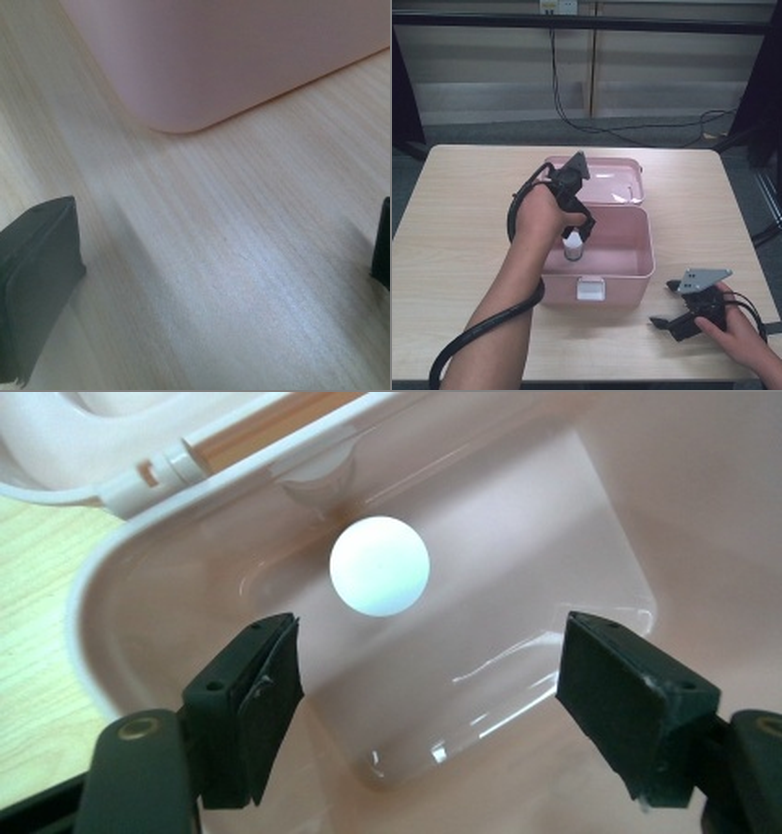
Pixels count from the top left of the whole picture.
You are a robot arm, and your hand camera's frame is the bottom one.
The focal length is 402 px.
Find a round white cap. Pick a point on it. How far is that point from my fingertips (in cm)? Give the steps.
Where the fingertips would meet: at (425, 640), depth ≈ 11.4 cm
Round white cap: at (378, 563), depth ≈ 16.0 cm
Ahead = object depth − fingertip depth = 16.0 − 11.4 = 4.6 cm
Right of the fingertips ≈ -1.4 cm
Down from the fingertips ≈ -2.7 cm
Total distance = √(ahead² + right² + down²) = √(4.6² + (-1.4)² + (-2.7)²) = 5.5 cm
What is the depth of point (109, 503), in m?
0.078
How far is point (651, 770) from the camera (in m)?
0.071
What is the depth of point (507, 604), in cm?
22.6
